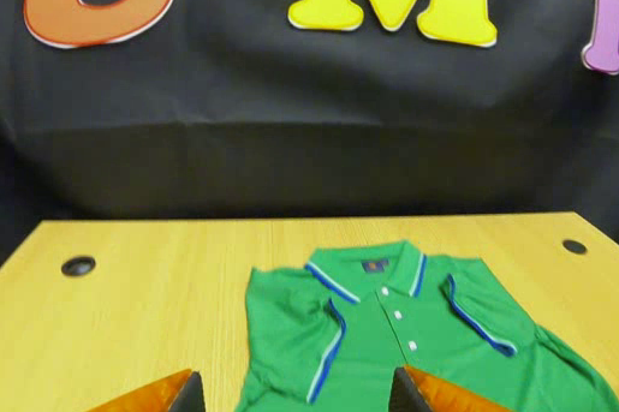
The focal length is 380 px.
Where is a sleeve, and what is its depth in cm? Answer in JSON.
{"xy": [289, 306], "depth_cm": 39.5}
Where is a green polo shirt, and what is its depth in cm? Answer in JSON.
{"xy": [316, 345], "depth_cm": 34.5}
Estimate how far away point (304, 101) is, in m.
0.549
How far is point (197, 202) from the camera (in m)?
0.628
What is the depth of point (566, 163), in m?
0.613
